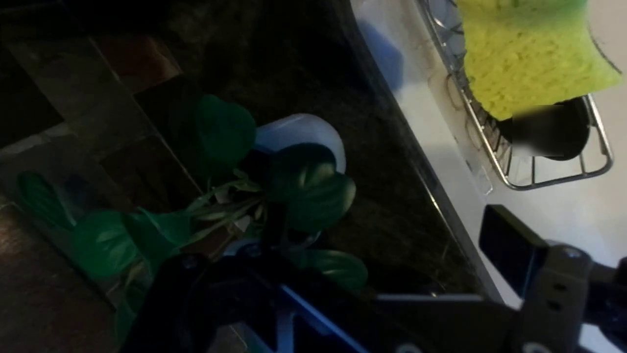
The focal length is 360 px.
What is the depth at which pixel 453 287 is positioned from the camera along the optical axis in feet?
0.887

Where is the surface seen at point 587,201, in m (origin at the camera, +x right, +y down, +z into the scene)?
(0.264, 0.023, 0.350)

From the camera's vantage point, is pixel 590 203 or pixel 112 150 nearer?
pixel 112 150

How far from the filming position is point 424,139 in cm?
24.5

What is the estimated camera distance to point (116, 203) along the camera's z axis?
235mm

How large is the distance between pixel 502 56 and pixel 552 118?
0.209 ft

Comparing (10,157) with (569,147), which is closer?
(10,157)

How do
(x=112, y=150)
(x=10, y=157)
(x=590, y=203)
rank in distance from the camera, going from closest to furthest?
(x=10, y=157)
(x=112, y=150)
(x=590, y=203)

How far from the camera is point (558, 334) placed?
0.240 ft

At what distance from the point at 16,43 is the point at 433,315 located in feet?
0.887

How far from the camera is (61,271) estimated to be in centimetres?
20.2

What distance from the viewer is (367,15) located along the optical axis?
22.4cm

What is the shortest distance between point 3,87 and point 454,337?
25.9 centimetres

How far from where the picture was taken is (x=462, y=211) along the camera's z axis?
259 mm

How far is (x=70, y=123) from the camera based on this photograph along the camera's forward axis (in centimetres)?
22.6

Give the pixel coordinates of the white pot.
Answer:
(313, 128)

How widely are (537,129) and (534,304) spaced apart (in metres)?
0.218

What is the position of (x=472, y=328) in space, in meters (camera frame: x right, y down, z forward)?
(0.037, 0.036, 0.085)
